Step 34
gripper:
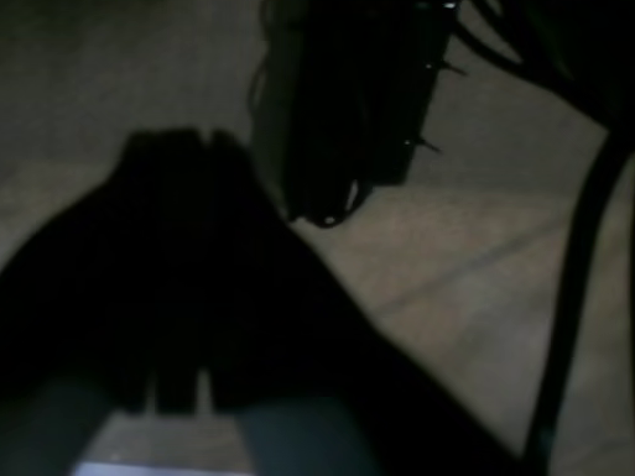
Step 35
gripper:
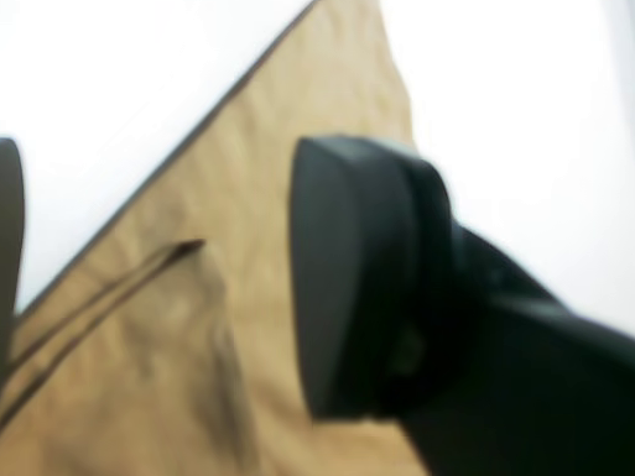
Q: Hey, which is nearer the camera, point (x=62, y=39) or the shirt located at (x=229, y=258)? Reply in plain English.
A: From the camera's viewpoint, the closer of point (x=62, y=39) and the shirt located at (x=229, y=258) is point (x=62, y=39).
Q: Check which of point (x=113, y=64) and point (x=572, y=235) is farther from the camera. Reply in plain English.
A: Ranking point (x=113, y=64) and point (x=572, y=235) by depth, the farther comes out as point (x=572, y=235).
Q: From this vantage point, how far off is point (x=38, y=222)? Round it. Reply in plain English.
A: Seen from the camera, point (x=38, y=222) lies at a depth of 21 cm.
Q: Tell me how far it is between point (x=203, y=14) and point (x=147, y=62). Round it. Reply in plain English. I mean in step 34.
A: The distance of point (x=203, y=14) from point (x=147, y=62) is about 7 cm.
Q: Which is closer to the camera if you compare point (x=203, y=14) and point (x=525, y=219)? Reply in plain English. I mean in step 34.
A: Depth-wise, of point (x=203, y=14) and point (x=525, y=219), the nearer is point (x=203, y=14).
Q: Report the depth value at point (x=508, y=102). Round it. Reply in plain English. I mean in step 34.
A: The range from the camera to point (x=508, y=102) is 74 cm.
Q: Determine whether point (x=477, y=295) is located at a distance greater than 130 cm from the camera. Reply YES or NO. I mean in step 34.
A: NO
